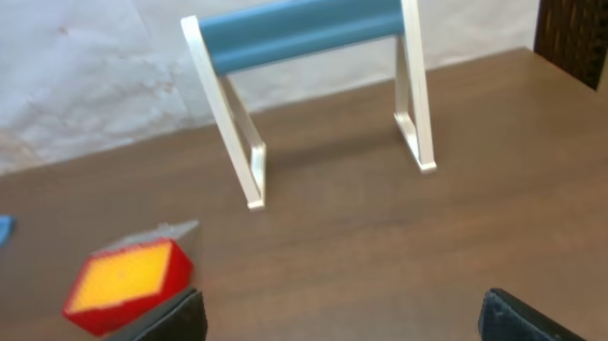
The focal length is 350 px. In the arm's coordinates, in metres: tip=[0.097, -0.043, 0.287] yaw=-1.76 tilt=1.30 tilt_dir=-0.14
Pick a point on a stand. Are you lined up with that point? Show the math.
Stand: at (305, 28)
Spot straight below the gripper: below the image
Offset right in the image ≈ -0.067 m
Offset up in the image ≈ 0.410 m
Image right, in the arm's axes = (cos(yaw), sin(yaw)) = (cos(-1.76), sin(-1.76)) = (-0.188, -0.982)
Image up, in the arm's axes = (-sin(yaw), cos(yaw)) = (0.982, -0.188)
Move = offset right * image right + offset up * image up = -0.067 * (-0.188, -0.982) + 0.410 * (0.982, -0.188) = (0.415, -0.011) m
New position = tip + move = (0.097, -0.043) + (0.415, -0.011) = (0.512, -0.054) m
Length of the move = sqrt(0.415^2 + (-0.011)^2) = 0.415 m
Lined up (within 0.02 m)? 0.415 >= 0.02, so no
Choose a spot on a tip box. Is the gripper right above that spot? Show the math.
Tip box: at (127, 280)
Spot straight below the gripper: below the image
Offset right in the image ≈ -0.322 m
Offset up in the image ≈ 0.176 m
Image right, in the arm's axes = (cos(yaw), sin(yaw)) = (cos(-1.76), sin(-1.76)) = (-0.188, -0.982)
Image up, in the arm's axes = (-sin(yaw), cos(yaw)) = (0.982, -0.188)
Move = offset right * image right + offset up * image up = -0.322 * (-0.188, -0.982) + 0.176 * (0.982, -0.188) = (0.233, 0.283) m
New position = tip + move = (0.097, -0.043) + (0.233, 0.283) = (0.330, 0.240) m
Length of the move = sqrt(0.233^2 + 0.283^2) = 0.367 m
Lined up (within 0.02 m)? 0.367 >= 0.02, so no
